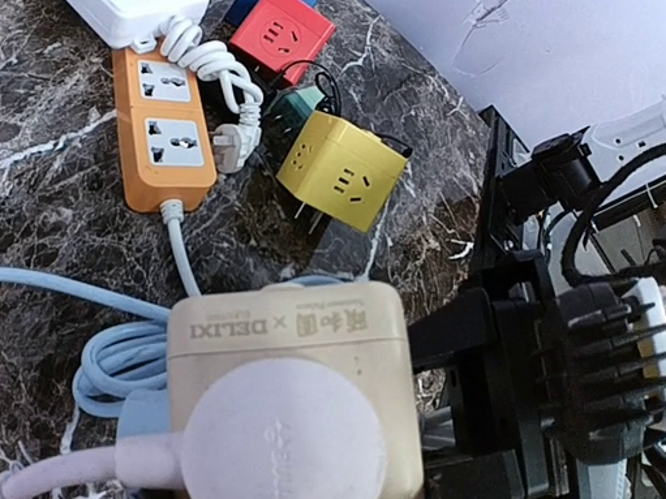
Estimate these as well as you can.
Prompt: Pixel (x=604, y=17): how much farther than pixel (x=171, y=269) in millimeters?
Response: 279 millimeters

Prompt: Pixel (x=497, y=468): how much farther than pixel (x=185, y=382) in millimeters?
Response: 38 millimeters

Prompt: Pixel (x=542, y=50): how much farther than pixel (x=376, y=309) in millimeters?
Response: 505 millimeters

Prompt: Give me the range from the camera to pixel (x=353, y=160). (Unit: millimeters)
Response: 282 millimeters

